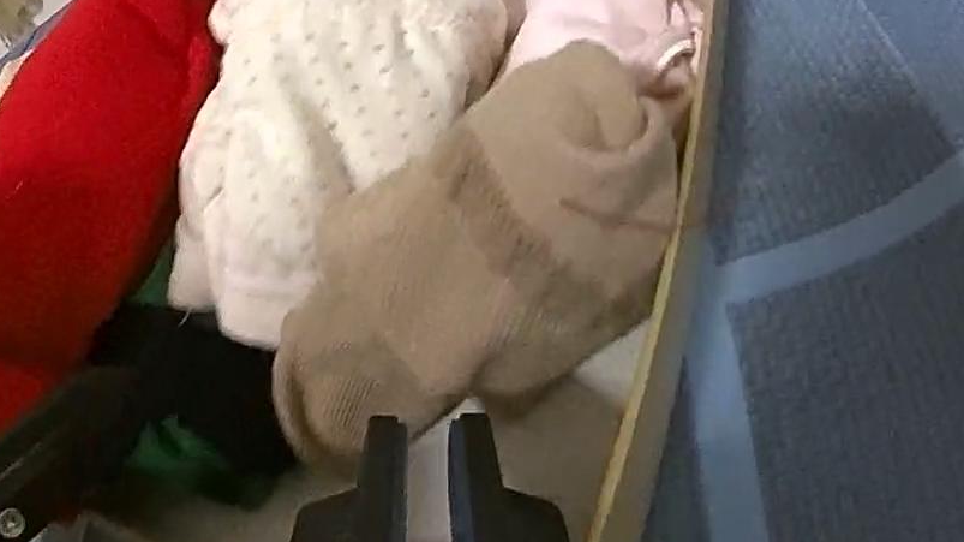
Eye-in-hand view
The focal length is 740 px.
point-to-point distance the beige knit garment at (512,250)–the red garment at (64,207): 101 mm.
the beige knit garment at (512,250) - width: 47 mm.
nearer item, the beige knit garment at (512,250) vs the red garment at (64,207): The beige knit garment.
